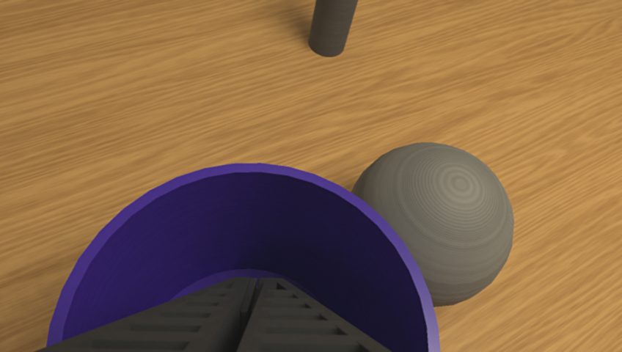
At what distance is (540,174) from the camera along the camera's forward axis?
25.6cm

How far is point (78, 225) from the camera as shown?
0.20m

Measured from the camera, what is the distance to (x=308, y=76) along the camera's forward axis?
10.49 inches

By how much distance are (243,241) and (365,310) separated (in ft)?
0.17

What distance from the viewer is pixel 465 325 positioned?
20.5 centimetres

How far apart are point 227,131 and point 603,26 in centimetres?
28.8

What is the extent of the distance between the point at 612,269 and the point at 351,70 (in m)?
0.17

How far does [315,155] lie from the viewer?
0.24 metres

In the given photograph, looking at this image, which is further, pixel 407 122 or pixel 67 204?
pixel 407 122

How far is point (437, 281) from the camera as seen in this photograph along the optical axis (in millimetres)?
162

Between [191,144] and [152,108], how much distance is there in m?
0.03

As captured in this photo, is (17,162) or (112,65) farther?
(112,65)

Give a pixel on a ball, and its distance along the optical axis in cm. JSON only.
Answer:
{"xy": [443, 215], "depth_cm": 15.7}

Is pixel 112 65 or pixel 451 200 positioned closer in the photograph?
pixel 451 200

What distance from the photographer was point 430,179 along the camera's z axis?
162mm

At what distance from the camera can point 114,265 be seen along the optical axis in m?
0.12

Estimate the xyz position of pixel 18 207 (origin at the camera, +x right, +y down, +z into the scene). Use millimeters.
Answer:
(-127, 14, 201)

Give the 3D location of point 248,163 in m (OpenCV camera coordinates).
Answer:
(-0.018, -0.003, 0.130)
